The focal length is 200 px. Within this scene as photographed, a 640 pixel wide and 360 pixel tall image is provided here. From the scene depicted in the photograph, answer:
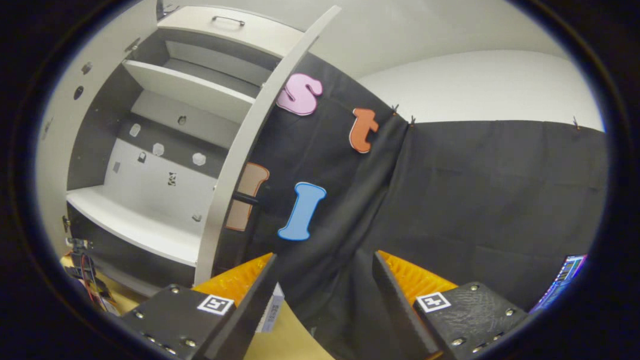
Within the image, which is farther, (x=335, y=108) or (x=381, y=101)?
(x=381, y=101)

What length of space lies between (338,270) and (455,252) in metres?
0.651

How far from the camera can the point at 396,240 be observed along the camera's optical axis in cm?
91.2

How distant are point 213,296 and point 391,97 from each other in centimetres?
189.3

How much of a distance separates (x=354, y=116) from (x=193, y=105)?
0.765 m

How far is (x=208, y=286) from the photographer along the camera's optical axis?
0.286 feet

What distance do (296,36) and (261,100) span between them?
18.50 inches

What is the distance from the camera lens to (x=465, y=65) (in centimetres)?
99.8

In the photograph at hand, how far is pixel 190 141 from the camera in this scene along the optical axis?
0.499 meters

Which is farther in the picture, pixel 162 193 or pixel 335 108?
pixel 335 108

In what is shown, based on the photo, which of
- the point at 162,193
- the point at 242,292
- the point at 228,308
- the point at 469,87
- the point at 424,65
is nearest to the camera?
the point at 228,308

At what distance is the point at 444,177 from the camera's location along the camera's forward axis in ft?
2.833

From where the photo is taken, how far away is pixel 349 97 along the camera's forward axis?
3.064 feet

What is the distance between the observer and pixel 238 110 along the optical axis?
448 millimetres

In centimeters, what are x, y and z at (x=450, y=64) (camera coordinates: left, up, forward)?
(-117.3, 117.0, 112.4)

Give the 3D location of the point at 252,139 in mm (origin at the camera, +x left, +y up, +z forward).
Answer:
(54, 37, 144)

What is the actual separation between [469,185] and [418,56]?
1660 millimetres

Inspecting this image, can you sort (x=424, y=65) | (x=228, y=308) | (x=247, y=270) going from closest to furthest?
1. (x=228, y=308)
2. (x=247, y=270)
3. (x=424, y=65)

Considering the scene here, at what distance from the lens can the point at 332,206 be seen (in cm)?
96.7

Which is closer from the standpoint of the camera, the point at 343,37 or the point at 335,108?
the point at 335,108

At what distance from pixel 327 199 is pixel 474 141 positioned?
89.9 cm

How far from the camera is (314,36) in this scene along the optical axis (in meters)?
0.161

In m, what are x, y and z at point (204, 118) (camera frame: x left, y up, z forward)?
(0.375, 0.222, 0.510)
